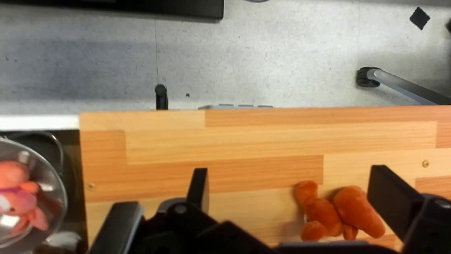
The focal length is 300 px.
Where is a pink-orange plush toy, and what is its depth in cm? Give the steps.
Position in the image: (9, 190)
Endpoints: (3, 161), (20, 232)
Size in pixels = √((20 - 3)² + (232 - 161)²) = 73 px
Actual size ≈ 7.5 cm
Depth = focal length × actual size / size in pixels = 300 × 7.5 / 73 = 30.8 cm
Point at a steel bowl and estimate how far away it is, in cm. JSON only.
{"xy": [2, 149], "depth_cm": 29.2}
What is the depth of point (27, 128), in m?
0.270
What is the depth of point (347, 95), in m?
0.965
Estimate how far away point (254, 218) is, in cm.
28.3
